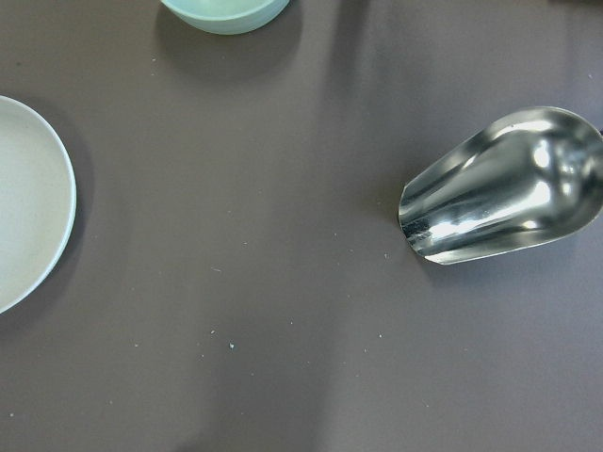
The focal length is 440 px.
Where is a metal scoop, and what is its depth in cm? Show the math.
Pixel: (499, 188)
Edges: (487, 127), (518, 250)
Apparent size = sqrt((518 - 487)^2 + (250 - 127)^2) = 127 px
True size: about 9.2 cm
Depth = focal length * true size / apparent size = 440 * 9.2 / 127 = 31.9 cm
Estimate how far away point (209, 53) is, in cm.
39.0
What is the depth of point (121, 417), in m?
0.349
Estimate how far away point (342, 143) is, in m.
0.366
